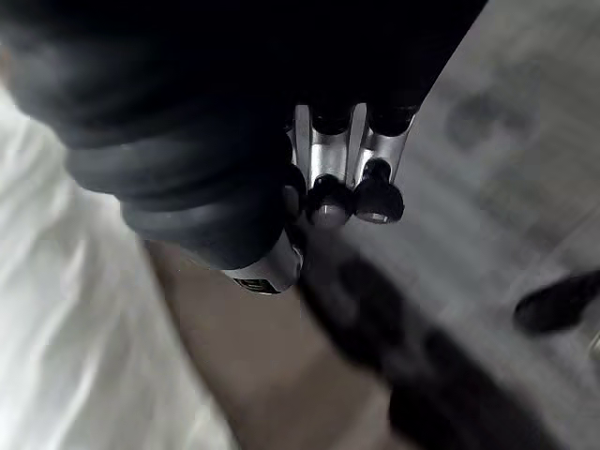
### How far is the point at (462, 137) away from the point at (47, 45)?
[1] 62 cm [2] 30 cm [3] 129 cm
1

### how about the point at (19, 80), is it farther than 3 cm from the camera
[1] Yes [2] No
1

### the depth at the point at (54, 87)?
[1] 4 cm [2] 6 cm
1

